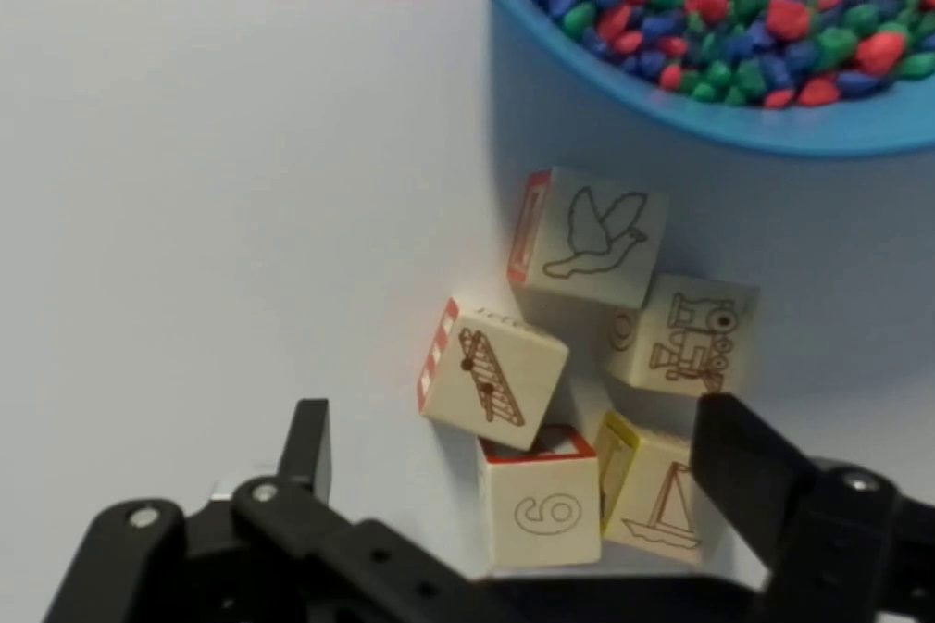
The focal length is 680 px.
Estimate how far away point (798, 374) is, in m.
0.20
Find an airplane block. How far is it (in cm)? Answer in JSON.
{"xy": [494, 371], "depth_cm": 17.3}
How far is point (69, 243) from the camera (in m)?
0.20
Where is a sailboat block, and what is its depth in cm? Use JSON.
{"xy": [666, 500], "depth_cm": 17.9}
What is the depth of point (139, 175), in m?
0.19
